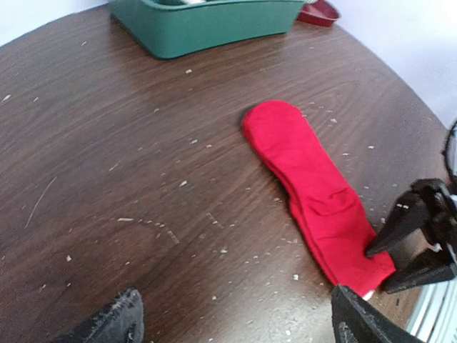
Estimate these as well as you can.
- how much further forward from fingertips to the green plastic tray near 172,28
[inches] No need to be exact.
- 9 inches
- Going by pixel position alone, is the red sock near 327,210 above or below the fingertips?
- Above
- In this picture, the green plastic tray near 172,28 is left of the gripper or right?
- Left
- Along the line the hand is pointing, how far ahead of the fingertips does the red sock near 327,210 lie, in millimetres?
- 130 millimetres
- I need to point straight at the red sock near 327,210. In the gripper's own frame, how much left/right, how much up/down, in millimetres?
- 89 millimetres right and 37 millimetres down
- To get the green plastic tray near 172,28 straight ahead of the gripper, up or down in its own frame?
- Up
